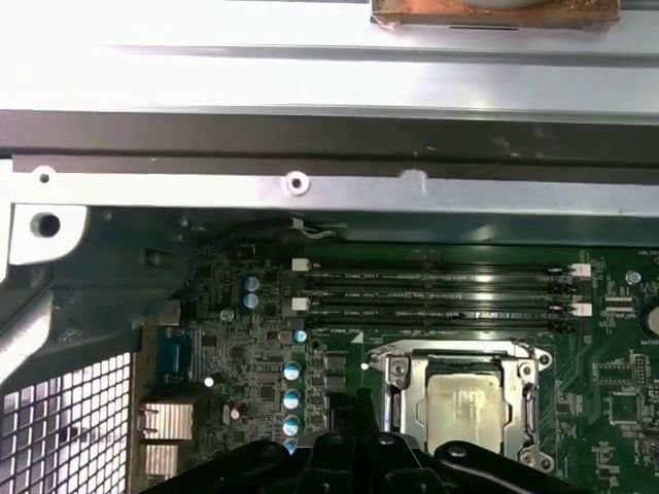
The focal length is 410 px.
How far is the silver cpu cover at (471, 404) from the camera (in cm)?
21.8
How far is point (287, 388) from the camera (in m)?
0.222
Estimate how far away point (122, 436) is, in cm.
18.0
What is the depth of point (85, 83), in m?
0.251
